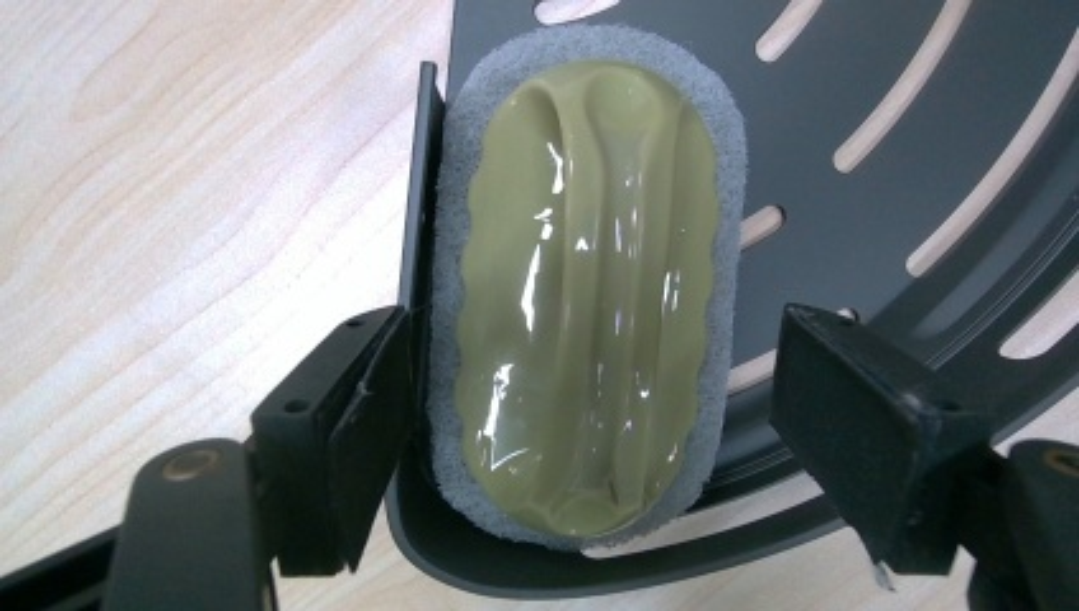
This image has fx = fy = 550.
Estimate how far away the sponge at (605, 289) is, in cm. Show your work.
Physical span: about 7.8 cm
Endpoints: (433, 274), (732, 300)
Span in pixels = sqrt((732 - 433)^2 + (300 - 274)^2) = 300 px
Depth = focal length * physical span / span in pixels = 550 * 7.8 / 300 = 14.3 cm
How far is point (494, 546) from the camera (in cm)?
14.7
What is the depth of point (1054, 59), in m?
0.17
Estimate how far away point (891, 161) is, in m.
0.17
